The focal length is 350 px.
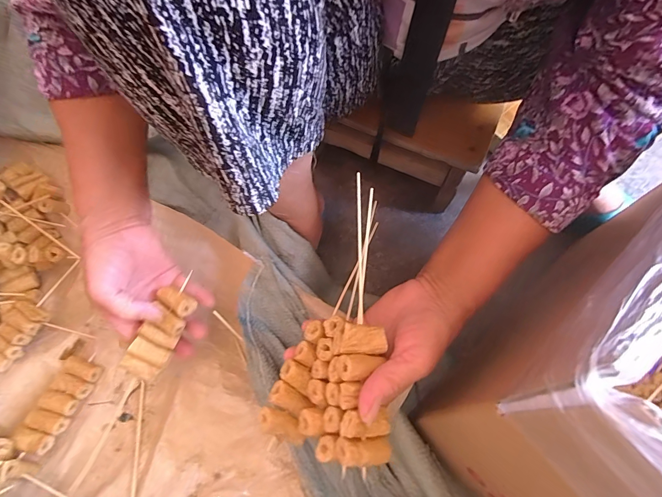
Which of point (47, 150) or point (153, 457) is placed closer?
point (153, 457)

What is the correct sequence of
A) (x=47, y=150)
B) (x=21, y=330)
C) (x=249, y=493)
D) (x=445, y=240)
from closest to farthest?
1. (x=445, y=240)
2. (x=249, y=493)
3. (x=21, y=330)
4. (x=47, y=150)

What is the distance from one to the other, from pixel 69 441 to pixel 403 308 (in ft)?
1.32

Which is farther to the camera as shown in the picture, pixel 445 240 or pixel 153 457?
pixel 153 457

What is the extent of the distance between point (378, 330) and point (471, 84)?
299 mm

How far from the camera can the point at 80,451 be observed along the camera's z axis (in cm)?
38.4

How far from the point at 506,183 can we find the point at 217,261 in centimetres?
33.7

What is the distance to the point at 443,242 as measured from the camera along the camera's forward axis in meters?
0.31

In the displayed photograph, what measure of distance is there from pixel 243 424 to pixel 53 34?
40.0 centimetres

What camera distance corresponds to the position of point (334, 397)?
269mm

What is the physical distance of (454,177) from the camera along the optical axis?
483 mm

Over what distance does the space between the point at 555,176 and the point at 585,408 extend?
183mm

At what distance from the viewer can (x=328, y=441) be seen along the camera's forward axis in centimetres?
26.1

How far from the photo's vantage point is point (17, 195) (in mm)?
470

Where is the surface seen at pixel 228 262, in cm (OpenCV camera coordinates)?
(-12.7, 1.8, 43.2)

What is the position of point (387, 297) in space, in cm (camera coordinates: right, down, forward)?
(5.1, 4.4, 31.7)

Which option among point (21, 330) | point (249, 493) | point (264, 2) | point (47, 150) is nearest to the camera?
point (264, 2)

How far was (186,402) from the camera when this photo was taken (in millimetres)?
391

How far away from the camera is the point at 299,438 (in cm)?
28.6

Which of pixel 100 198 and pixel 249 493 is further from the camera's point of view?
pixel 249 493

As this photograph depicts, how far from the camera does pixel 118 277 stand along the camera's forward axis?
0.31m

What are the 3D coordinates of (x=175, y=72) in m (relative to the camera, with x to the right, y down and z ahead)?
(-0.072, -0.082, 0.162)

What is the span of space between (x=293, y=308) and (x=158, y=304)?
13.8 cm
